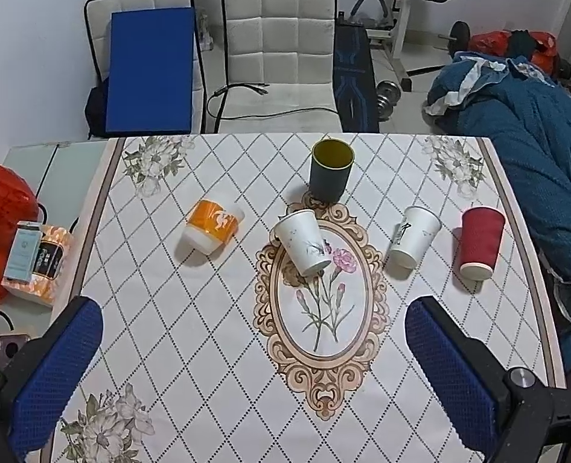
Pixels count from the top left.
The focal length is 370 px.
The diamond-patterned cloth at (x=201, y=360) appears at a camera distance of 52.6 cm.
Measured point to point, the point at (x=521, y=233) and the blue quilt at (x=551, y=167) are 87.5 cm apart.
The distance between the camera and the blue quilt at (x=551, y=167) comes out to 122.8 cm.
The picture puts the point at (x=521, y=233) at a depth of 66.3 cm.
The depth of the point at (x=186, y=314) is 56.1 cm.
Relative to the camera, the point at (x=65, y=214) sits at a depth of 64.6 cm.
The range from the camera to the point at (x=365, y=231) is 65.7 cm.
